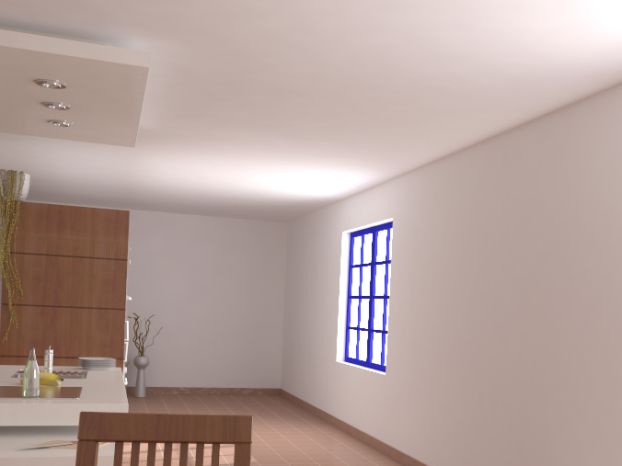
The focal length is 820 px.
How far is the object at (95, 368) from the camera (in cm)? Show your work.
Edges: (80, 367), (116, 367)
Real span ≈ 24.8 cm
Apparent span = 116 - 80 = 36 px
Distance = focal length * real span / apparent span = 820 * 24.8 / 36 = 564.9 cm
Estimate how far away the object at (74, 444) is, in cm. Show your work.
Edges: (31, 446), (108, 444)
Real span ≈ 33.3 cm
Apparent span = sqrt((108 - 31)^2 + (446 - 444)^2) = 77 px
Distance = focal length * real span / apparent span = 820 * 33.3 / 77 = 354.6 cm
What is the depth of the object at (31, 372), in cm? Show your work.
Edges: (31, 347), (31, 397)
Real span ≈ 23.6 cm
Apparent span = 397 - 347 = 50 px
Distance = focal length * real span / apparent span = 820 * 23.6 / 50 = 387.0 cm
